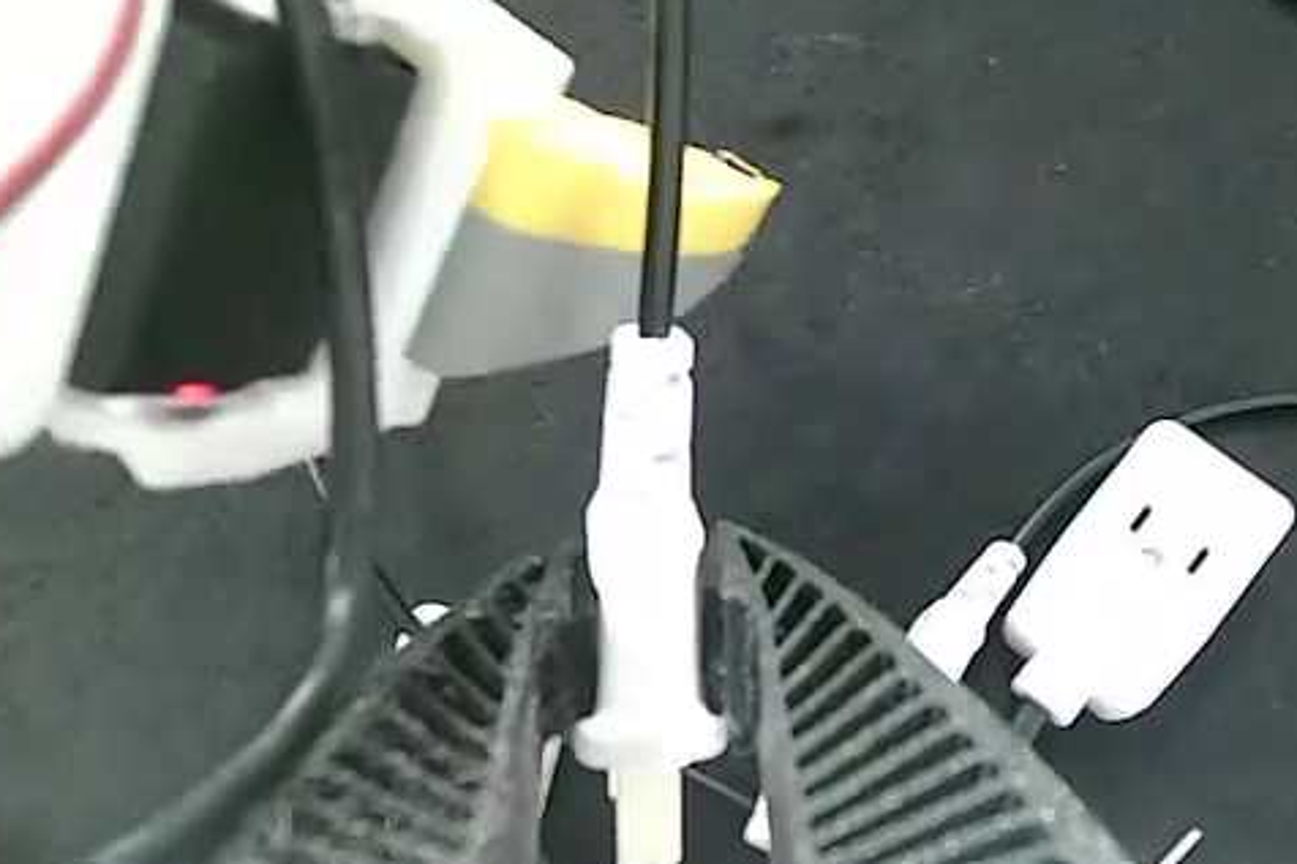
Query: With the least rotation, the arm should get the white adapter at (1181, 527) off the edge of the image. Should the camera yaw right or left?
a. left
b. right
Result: a.
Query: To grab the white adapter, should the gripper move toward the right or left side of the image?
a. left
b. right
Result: b.
